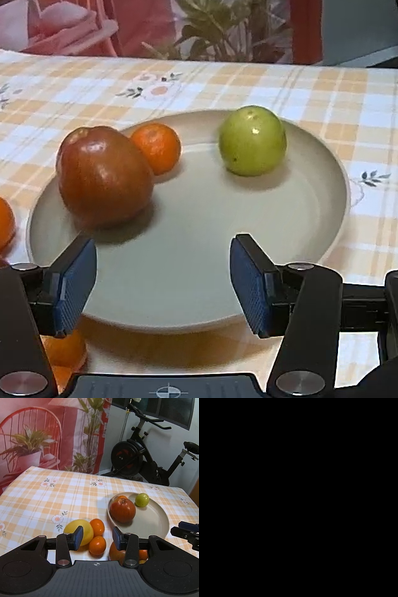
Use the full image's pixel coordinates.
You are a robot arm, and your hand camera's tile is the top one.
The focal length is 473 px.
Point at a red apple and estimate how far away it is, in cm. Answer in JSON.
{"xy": [106, 177], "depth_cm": 27.7}
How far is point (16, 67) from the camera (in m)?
0.619
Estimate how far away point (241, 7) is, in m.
0.936
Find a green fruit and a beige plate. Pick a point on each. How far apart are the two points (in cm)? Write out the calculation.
Green fruit: at (253, 140), depth ~ 29.7 cm
Beige plate: at (311, 218), depth ~ 27.1 cm
Gap across the image ~ 5.6 cm
Depth gap = 29.7 - 27.1 = 2.6 cm
Straight-line distance = sqrt(gap across the image**2 + depth gap**2) = sqrt(5.6**2 + 2.6**2) = 6.2 cm
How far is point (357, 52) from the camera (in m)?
1.510
